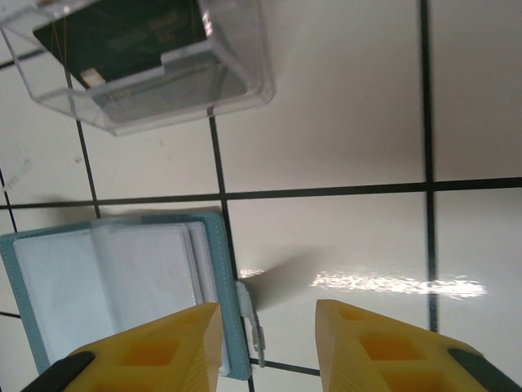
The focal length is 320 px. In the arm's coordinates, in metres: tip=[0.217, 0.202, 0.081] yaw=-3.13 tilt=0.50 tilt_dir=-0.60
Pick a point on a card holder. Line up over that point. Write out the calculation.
Card holder: pixel (123, 277)
Going straight down, the gripper lands at: (326, 244)
Error right in the image: about -0.124 m
Error up in the image: about -0.032 m
Image right, in the arm's axes = (cos(yaw), sin(yaw)) = (cos(-3.13), sin(-3.13)) = (-1.000, -0.012)
Image up, in the arm's axes = (-sin(yaw), cos(yaw)) = (0.012, -1.000)
Move = error right * image right + error up * image up = -0.124 * (-1.000, -0.012) + (-0.032) * (0.012, -1.000) = (0.124, 0.033) m
New position = tip + move = (0.217, 0.202) + (0.124, 0.033) = (0.341, 0.235) m
Distance to move = sqrt(0.124^2 + 0.033^2) = 0.128 m
Lined up already (within 0.02 m)? 0.128 >= 0.02, so no
